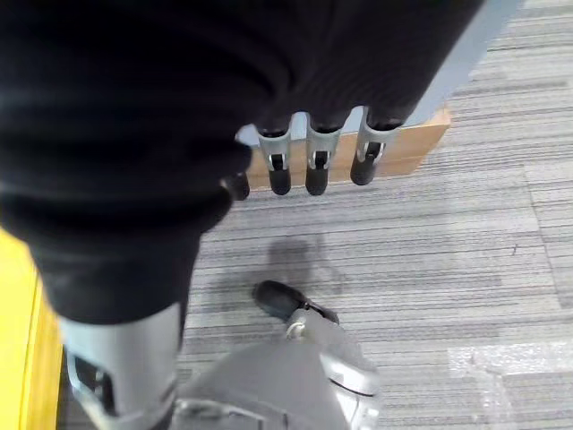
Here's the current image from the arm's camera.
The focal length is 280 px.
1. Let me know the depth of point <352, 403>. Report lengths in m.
0.238 meters.
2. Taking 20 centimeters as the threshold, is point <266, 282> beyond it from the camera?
Yes.
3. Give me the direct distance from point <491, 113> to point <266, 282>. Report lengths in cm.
58.8 centimeters.
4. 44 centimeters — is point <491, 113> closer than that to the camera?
No.
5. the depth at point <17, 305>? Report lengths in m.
0.423 meters.
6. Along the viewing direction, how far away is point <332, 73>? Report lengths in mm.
82 millimeters.
